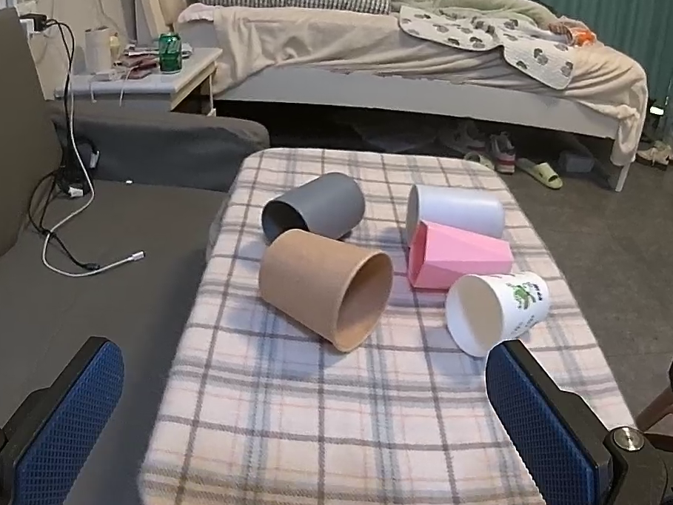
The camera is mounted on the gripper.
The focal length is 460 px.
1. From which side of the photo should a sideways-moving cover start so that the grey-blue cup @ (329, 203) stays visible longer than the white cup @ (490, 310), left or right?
right
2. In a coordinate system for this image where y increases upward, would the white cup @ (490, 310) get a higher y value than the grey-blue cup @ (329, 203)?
no
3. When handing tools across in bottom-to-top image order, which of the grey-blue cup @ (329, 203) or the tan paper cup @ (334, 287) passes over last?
the grey-blue cup
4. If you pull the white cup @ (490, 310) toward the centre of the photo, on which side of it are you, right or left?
left
